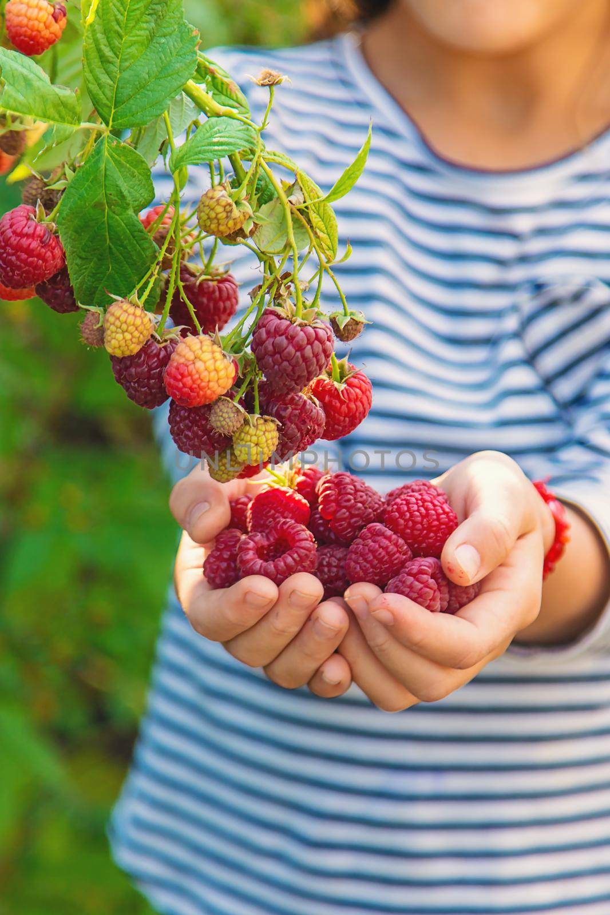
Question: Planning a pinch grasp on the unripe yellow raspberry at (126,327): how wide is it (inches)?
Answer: approximately 0.5 in

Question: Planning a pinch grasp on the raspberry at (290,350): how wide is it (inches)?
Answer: approximately 0.9 in

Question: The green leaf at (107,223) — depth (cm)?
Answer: approximately 37.1 cm

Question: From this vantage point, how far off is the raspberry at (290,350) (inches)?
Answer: approximately 14.9 in

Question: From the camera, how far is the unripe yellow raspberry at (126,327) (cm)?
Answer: approximately 37.6 cm

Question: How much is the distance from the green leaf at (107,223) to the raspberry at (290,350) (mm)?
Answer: approximately 61 mm

